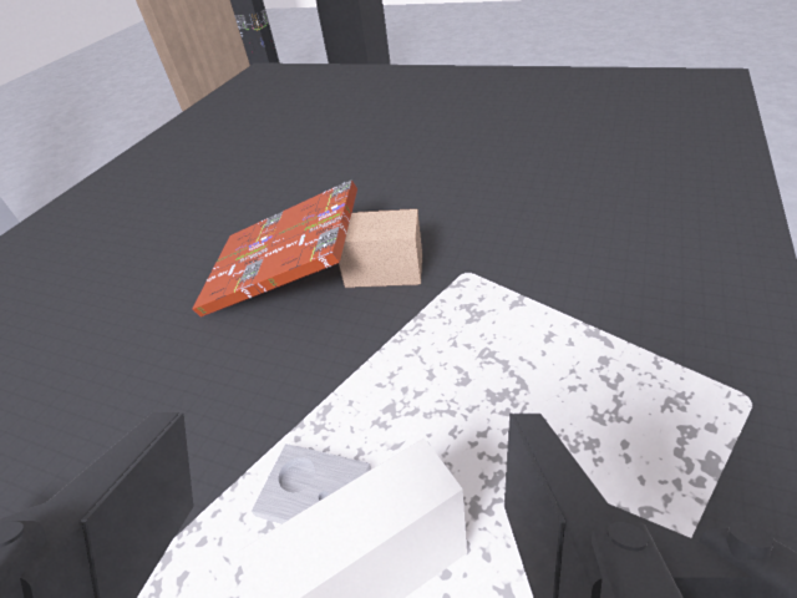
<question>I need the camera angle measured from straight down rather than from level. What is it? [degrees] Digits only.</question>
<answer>47</answer>
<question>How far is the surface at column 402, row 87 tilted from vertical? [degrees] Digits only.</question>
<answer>90</answer>
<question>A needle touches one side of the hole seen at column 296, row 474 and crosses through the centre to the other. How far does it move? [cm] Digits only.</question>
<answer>2.5</answer>
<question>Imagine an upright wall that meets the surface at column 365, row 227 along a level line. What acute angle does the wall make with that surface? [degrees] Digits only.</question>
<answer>90</answer>
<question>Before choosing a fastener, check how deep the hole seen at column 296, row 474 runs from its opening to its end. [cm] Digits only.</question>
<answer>0.7</answer>
